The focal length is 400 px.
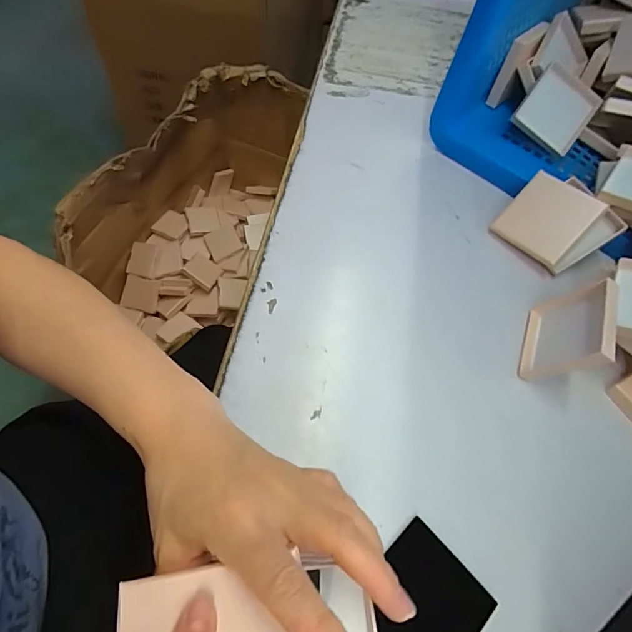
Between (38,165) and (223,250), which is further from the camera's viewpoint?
(38,165)

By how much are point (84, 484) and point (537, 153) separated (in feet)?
2.056

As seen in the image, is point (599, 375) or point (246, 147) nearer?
point (599, 375)

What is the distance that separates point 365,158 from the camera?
18.75 inches

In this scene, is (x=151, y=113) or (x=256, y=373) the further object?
(x=151, y=113)

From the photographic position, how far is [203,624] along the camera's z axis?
0.524ft

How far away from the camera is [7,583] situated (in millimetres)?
225

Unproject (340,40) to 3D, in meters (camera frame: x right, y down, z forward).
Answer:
(0.036, -0.407, 0.597)

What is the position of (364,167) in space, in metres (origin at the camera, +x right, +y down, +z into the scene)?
(0.056, -0.174, 0.471)

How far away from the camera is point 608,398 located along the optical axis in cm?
36.0

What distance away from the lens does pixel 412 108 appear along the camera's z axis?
20.96 inches

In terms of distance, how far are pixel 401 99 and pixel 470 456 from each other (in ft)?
1.489

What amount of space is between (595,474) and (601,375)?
0.291ft

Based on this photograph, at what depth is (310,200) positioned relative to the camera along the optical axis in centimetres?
43.9

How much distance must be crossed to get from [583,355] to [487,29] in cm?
33.6

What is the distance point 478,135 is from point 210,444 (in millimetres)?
471

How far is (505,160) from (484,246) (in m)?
0.132

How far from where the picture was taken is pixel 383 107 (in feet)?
1.737

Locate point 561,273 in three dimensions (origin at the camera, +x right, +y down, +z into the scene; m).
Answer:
(0.255, -0.044, 0.419)

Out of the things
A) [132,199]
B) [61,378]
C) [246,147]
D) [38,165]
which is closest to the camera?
[61,378]

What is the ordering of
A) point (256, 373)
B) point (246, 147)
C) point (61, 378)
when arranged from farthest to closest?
point (246, 147)
point (256, 373)
point (61, 378)

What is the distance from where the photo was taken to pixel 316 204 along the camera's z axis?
0.438 metres

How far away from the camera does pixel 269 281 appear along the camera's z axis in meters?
0.382
